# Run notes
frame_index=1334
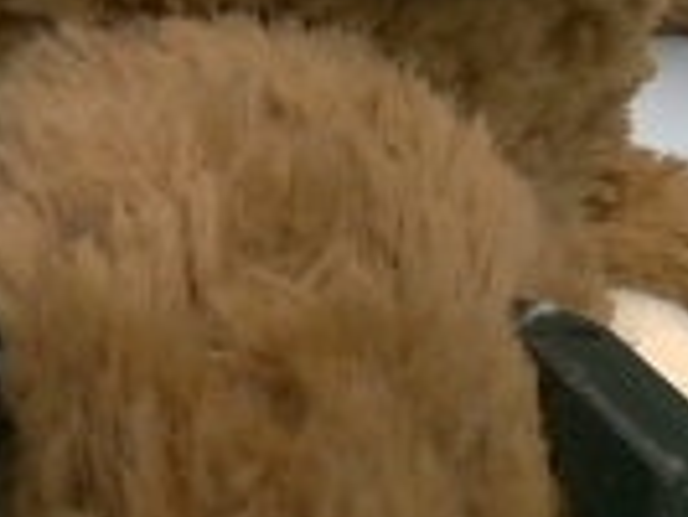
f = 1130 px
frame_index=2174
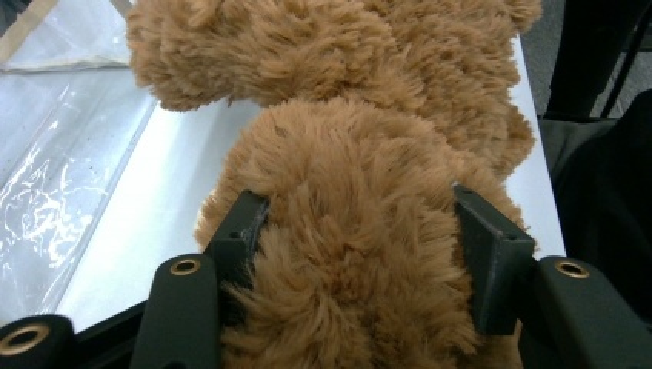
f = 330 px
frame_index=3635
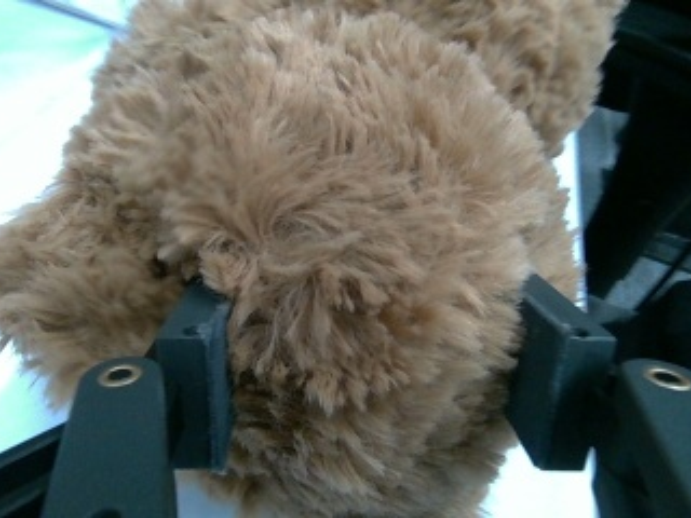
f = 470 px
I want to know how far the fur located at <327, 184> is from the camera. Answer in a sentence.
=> Relative to the camera, the fur located at <327, 184> sits at a depth of 8.4 cm.
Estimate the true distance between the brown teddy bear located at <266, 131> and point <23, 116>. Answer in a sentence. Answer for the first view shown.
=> From the brown teddy bear located at <266, 131> to point <23, 116> it is 2.6 cm.
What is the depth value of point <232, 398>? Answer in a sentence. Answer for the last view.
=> Point <232, 398> is at a depth of 8.3 cm.
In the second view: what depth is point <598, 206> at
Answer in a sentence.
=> The camera is separated from point <598, 206> by 24.4 cm.
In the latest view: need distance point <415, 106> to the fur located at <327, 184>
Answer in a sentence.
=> The estimated distance from the fur located at <327, 184> to point <415, 106> is 2.3 cm.
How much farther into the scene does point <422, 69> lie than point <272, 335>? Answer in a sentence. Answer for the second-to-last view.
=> Behind point <272, 335>, at a greater camera distance, sits point <422, 69>, by 5.7 cm.
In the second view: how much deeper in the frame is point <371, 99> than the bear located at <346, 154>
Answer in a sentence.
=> Relative to the bear located at <346, 154>, point <371, 99> is further back by 3.0 cm.
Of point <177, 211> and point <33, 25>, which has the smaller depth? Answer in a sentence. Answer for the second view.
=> Between point <177, 211> and point <33, 25>, the one more in the foreground is point <177, 211>.
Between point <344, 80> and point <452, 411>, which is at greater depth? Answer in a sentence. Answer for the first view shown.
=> Given point <344, 80> and point <452, 411>, the farther one from the lens is point <344, 80>.
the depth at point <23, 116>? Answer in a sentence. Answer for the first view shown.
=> From the lens, point <23, 116> is about 11.3 cm away.
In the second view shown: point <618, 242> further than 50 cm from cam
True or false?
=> false
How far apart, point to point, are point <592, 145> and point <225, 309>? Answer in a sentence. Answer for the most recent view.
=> From point <592, 145> to point <225, 309> it is 163.8 cm.
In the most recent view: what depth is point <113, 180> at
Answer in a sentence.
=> Point <113, 180> sits 9.3 cm from the camera.
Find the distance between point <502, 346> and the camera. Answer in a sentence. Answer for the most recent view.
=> Point <502, 346> is at a depth of 8.6 cm.
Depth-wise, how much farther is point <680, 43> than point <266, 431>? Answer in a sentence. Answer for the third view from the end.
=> Compared with point <266, 431>, point <680, 43> is farther from the lens by 18.9 cm.
